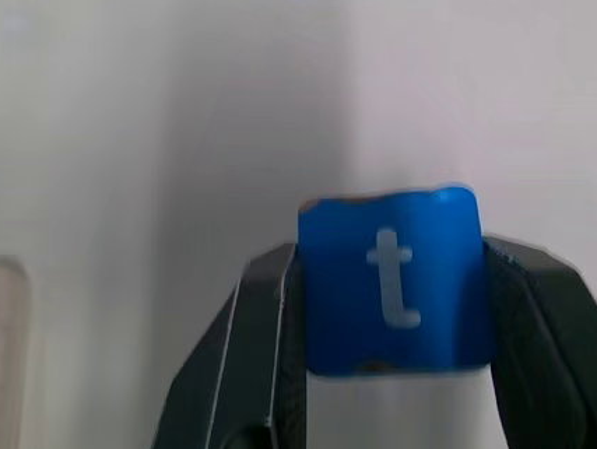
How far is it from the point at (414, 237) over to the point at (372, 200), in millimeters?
10 mm.
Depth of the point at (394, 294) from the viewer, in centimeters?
9.0 cm.
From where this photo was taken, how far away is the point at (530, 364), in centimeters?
7.1 cm.
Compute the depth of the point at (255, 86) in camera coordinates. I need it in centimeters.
14.1 cm.
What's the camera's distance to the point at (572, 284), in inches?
2.9 in.
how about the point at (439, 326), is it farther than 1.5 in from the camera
Yes.
